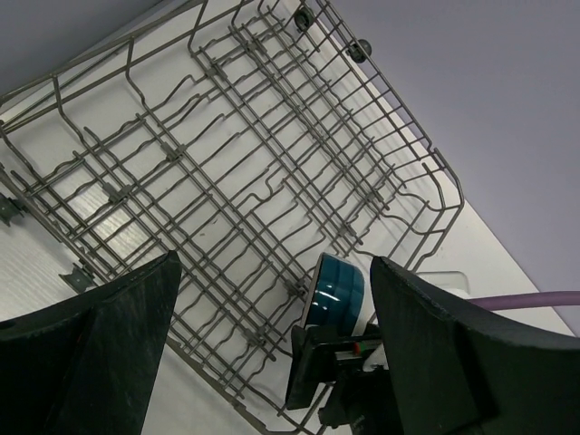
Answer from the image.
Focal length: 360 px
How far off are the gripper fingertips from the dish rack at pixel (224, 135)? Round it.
Approx. 0.35 metres
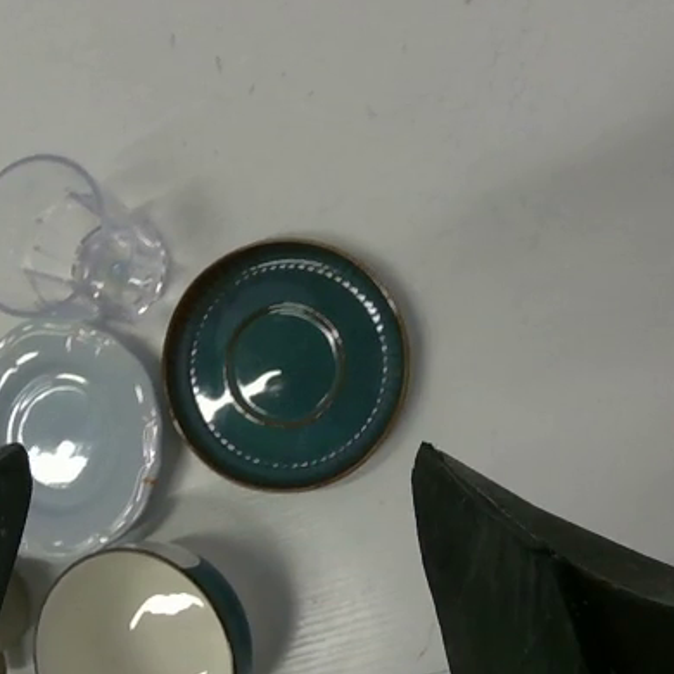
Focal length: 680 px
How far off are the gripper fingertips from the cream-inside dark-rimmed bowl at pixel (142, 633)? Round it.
Approx. 0.23 metres
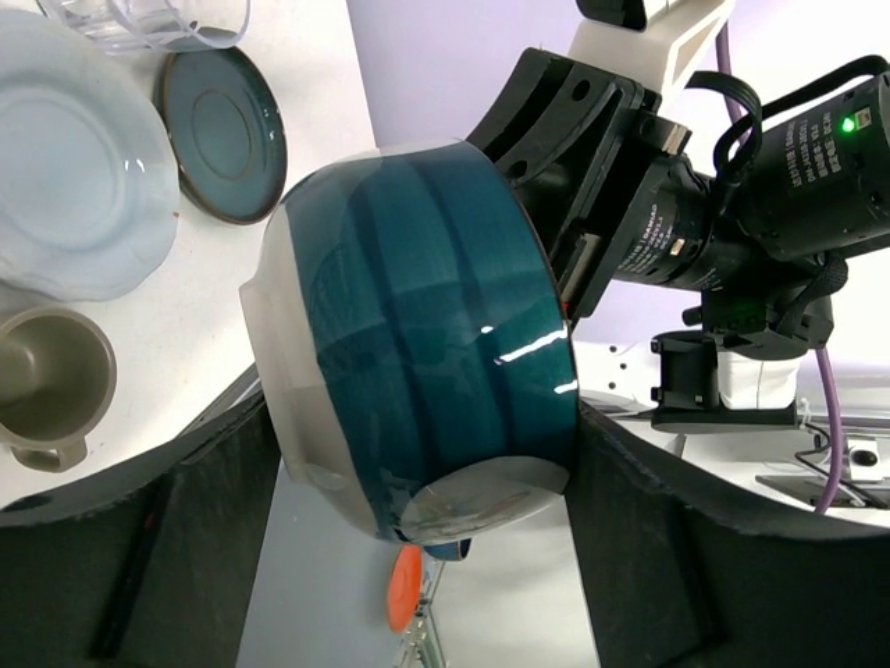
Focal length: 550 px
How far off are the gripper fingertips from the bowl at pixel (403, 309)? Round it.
Approx. 0.05 metres
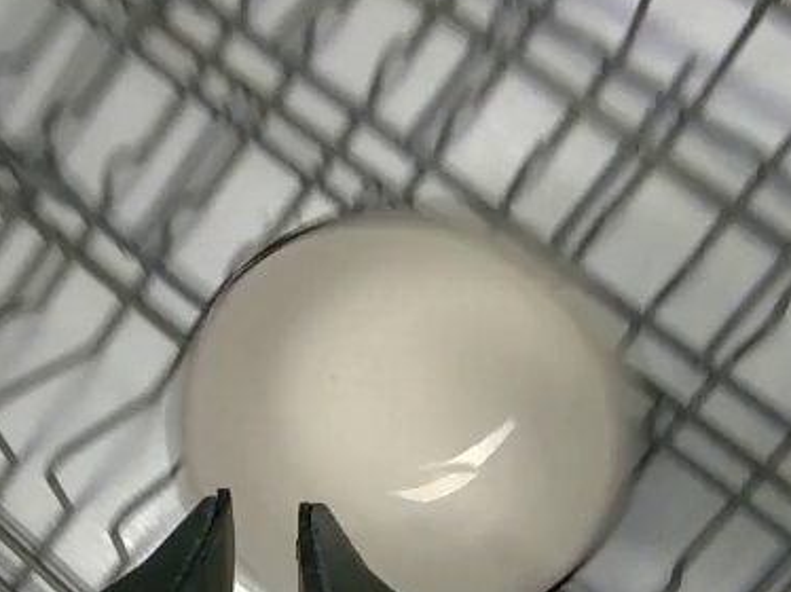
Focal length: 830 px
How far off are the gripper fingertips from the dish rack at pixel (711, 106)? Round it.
Approx. 0.21 metres
